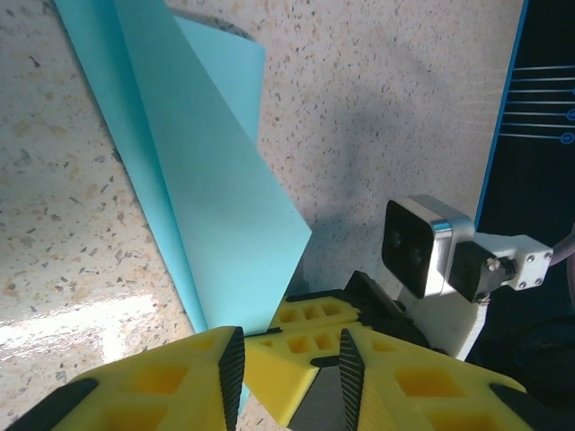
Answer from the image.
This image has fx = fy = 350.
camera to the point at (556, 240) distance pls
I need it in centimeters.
55.7
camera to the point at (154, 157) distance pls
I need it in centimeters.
13.0
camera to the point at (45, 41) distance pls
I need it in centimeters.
9.9
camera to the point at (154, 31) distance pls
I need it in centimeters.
10.6
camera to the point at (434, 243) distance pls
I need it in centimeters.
15.3
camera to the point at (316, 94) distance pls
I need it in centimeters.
19.6
